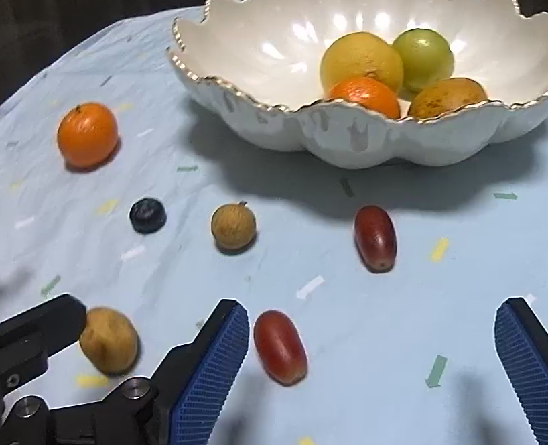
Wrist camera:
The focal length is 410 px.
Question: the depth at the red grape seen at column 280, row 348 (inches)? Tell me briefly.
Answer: I'd say 6 in.

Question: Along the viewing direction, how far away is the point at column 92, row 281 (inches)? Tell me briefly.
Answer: That's 8 in.

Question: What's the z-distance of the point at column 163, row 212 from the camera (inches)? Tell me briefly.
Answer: It's 9 in away.

